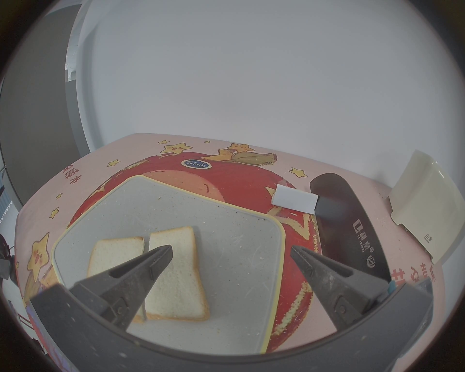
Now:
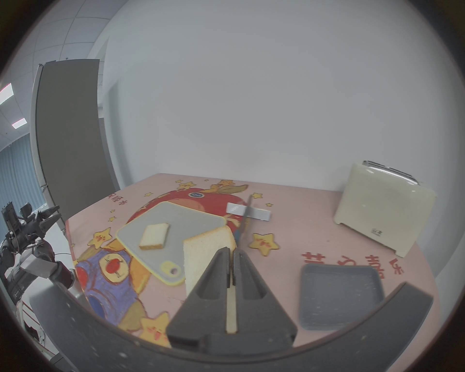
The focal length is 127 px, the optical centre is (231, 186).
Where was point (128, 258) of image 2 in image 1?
out of view
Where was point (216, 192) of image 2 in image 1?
[231, 162]
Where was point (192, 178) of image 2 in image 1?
[184, 138]
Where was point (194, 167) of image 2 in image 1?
[188, 122]
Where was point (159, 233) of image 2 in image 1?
hidden
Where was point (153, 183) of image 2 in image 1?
[124, 146]
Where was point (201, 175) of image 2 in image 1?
[198, 136]
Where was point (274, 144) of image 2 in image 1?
[322, 102]
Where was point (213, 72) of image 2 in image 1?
out of view
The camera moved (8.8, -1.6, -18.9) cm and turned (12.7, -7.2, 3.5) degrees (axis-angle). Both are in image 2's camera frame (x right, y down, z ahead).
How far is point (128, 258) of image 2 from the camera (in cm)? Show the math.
Match in image 1: out of view, so can't triangulate
Depth ≈ 19.2 cm
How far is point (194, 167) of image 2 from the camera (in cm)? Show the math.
Match in image 1: (188, 122)
Lens distortion: too large to triangulate
Depth ≈ 60.8 cm
